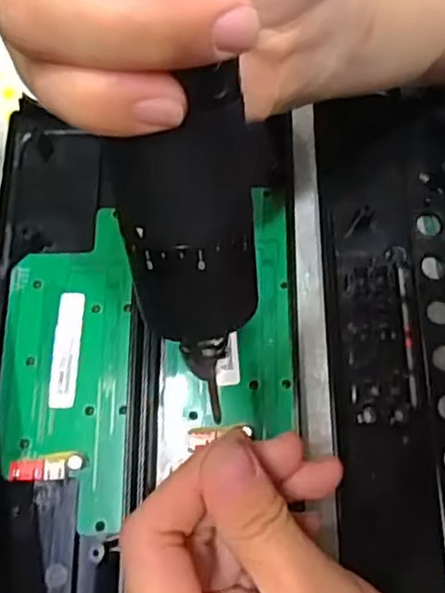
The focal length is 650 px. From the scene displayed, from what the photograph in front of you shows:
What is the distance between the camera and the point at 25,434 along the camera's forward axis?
0.925 ft

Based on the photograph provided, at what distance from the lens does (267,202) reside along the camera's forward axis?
303mm

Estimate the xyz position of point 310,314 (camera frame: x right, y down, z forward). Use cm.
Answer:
(4.1, 0.8, 29.7)

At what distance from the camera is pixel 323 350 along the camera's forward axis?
0.292 meters

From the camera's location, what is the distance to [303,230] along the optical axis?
1.012 ft

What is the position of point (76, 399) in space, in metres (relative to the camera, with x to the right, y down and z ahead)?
(-0.061, 0.043, 0.286)

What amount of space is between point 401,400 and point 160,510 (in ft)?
0.436

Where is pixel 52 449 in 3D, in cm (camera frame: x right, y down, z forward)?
(-6.8, 6.2, 28.0)

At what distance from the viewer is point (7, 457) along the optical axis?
0.278 meters

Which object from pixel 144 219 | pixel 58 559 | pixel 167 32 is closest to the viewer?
pixel 167 32

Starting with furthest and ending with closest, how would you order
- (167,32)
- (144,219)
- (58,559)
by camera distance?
(58,559)
(144,219)
(167,32)

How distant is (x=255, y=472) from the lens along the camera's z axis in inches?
7.65

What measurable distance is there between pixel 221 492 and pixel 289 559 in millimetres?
27

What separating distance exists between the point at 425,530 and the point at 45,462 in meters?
0.157

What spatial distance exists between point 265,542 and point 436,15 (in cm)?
19.3

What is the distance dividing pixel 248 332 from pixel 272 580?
11.9 cm

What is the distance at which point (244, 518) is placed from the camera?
19.1 cm

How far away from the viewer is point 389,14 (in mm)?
203

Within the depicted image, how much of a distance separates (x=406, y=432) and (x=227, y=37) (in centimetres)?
20.5

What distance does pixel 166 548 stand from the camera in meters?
0.189

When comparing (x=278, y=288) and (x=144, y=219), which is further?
(x=278, y=288)

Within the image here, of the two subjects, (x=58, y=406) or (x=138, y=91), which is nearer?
(x=138, y=91)
